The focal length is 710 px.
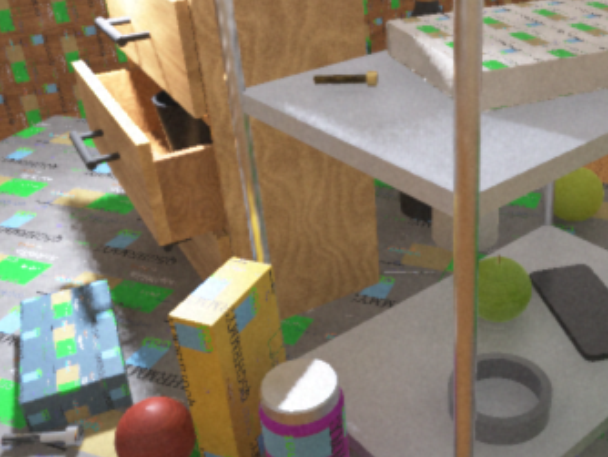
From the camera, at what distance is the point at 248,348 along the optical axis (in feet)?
1.968

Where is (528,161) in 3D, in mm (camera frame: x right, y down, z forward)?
(137, -41, 420)

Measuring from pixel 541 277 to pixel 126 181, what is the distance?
475 millimetres

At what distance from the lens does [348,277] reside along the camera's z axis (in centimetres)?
83.7

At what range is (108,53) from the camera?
2.751 metres

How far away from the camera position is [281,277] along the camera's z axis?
31.28 inches

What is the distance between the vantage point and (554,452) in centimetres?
58.6

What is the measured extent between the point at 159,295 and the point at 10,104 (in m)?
2.040

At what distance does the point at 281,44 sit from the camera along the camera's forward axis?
680mm

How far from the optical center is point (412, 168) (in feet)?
1.401

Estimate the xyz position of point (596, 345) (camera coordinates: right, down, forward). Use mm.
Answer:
(291, 117, 681)

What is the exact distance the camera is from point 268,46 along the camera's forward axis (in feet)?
2.215

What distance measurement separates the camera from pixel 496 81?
489 mm

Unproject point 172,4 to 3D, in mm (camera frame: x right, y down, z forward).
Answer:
(-114, -197, 643)
